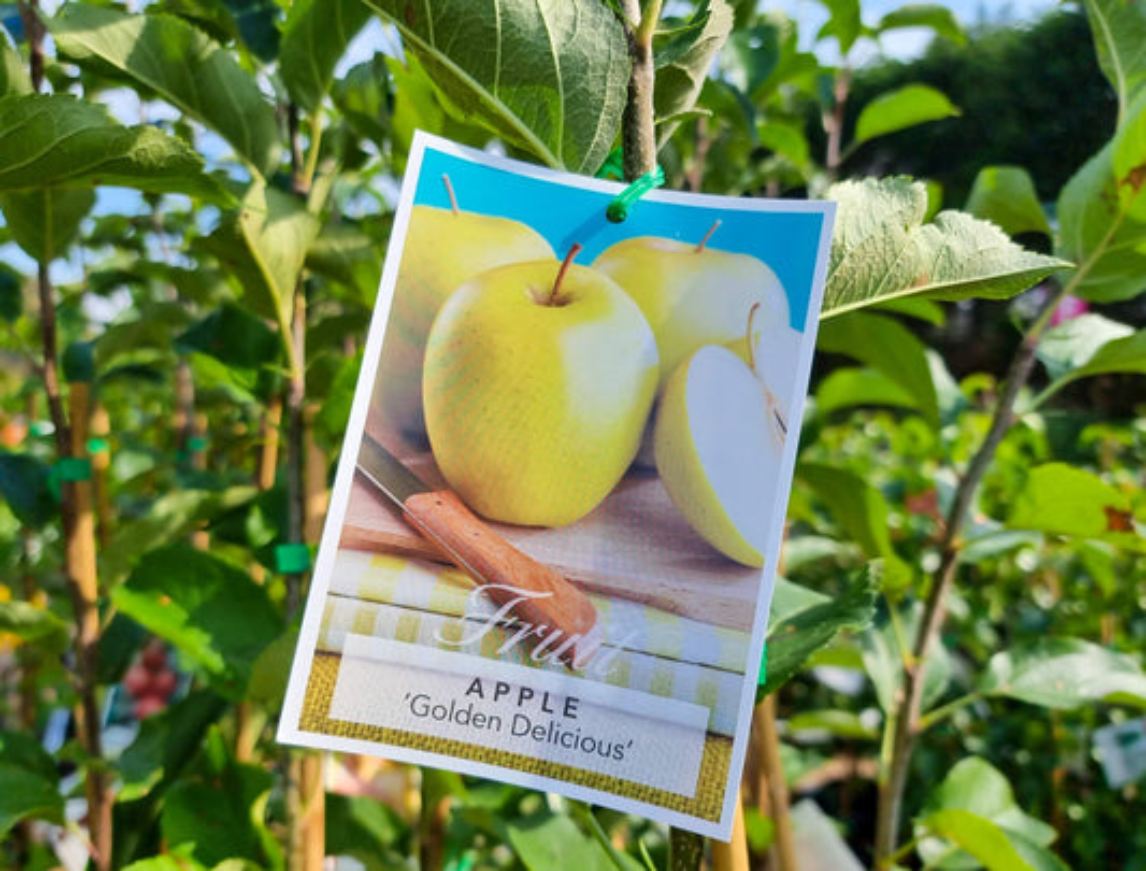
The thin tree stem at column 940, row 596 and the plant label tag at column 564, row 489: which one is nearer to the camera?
plant label tag

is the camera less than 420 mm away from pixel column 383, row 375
yes

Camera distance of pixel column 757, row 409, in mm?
312

